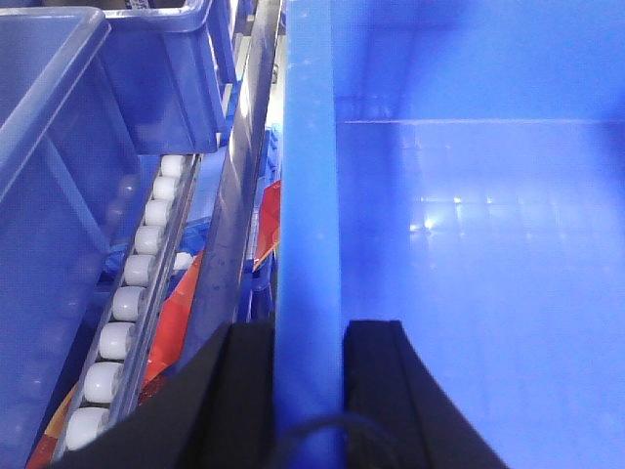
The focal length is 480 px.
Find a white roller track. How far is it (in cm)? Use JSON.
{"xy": [128, 294], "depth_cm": 43.0}
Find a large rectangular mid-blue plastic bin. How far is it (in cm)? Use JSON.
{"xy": [469, 245], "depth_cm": 29.7}
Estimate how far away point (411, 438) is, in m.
0.074
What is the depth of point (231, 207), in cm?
43.1
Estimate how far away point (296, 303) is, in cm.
11.5
